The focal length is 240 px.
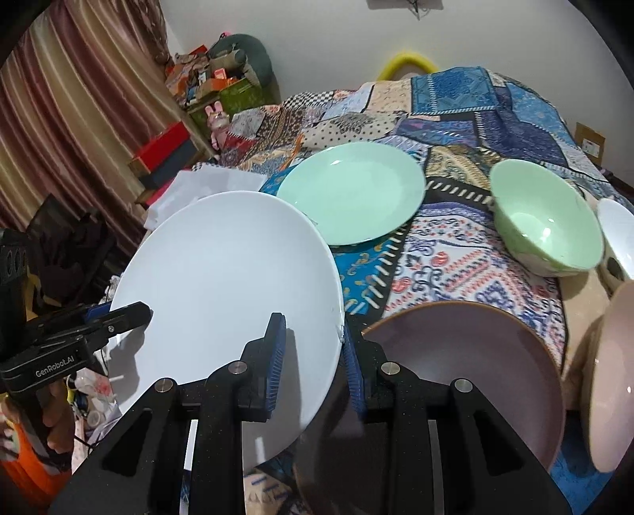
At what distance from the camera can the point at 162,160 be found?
2.631 feet

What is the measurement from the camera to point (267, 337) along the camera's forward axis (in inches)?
3.79

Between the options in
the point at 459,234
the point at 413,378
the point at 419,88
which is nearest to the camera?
the point at 413,378

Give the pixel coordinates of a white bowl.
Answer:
[618,234]

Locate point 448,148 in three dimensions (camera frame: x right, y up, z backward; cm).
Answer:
(18.4, 15.3, -26.2)

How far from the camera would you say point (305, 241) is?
14.4cm

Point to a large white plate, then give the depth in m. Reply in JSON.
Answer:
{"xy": [222, 277], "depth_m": 0.163}

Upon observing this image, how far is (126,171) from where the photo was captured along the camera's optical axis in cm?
111.8

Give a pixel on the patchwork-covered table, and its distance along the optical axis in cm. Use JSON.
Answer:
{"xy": [456, 246], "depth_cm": 18.7}

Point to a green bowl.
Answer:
(547,230)

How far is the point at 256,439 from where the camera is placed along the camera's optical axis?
0.096 metres

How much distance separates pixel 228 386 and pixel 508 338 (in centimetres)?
17.2

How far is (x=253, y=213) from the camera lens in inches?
6.51

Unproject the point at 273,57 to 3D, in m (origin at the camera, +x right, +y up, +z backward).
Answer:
(-0.245, 1.368, -1.186)

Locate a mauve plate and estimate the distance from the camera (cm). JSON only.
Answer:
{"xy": [468, 357], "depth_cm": 13.3}

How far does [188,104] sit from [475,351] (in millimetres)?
1790

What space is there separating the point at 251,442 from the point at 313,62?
1.725 meters

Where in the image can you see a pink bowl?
[610,376]

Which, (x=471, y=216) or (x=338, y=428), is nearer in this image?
(x=338, y=428)

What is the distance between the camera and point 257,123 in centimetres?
84.4

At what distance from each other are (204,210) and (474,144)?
1.300ft

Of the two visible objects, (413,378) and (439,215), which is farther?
(439,215)

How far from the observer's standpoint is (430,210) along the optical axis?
0.742ft
